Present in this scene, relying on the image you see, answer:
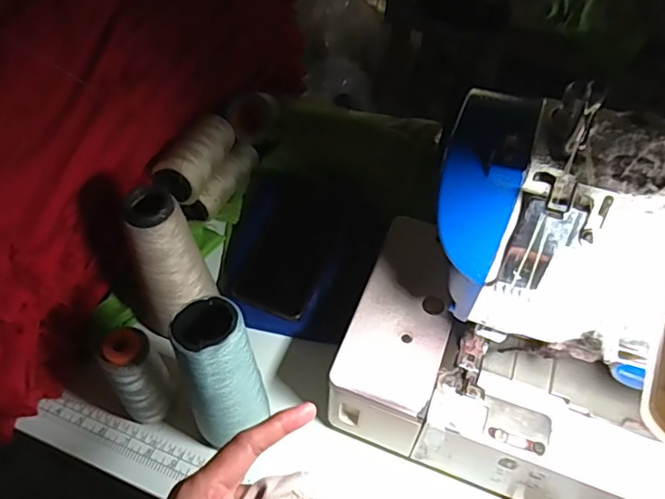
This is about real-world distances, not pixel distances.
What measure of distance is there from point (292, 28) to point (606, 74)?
2.530 ft

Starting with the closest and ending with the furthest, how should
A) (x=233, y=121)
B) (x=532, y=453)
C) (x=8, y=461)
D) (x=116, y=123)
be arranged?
(x=532, y=453) < (x=116, y=123) < (x=233, y=121) < (x=8, y=461)

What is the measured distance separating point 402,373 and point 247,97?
1.239 ft

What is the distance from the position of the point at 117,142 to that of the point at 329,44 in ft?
5.170

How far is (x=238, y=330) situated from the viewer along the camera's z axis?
36.7 centimetres

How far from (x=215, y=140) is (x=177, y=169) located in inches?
2.83

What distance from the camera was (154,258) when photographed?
1.492 feet

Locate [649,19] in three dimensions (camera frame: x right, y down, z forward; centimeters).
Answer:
(75.0, -54.7, 136.7)

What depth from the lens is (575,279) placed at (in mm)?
341

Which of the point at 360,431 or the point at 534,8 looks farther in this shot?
the point at 534,8

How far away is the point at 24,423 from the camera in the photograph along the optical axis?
491 mm

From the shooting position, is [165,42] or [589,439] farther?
[165,42]

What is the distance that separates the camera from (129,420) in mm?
498

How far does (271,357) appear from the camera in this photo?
544 mm

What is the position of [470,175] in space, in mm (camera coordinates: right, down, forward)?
(66, -36, 271)

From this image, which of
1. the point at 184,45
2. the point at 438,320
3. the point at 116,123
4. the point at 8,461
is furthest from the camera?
the point at 8,461

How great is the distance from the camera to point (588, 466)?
39.0 cm

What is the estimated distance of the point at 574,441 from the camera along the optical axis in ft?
1.309

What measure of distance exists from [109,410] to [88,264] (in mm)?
141

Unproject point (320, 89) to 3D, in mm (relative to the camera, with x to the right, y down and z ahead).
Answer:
(-44, -560, 1922)

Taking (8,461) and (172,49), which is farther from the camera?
(8,461)

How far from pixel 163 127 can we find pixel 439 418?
40.5cm

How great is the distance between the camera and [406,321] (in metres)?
0.457
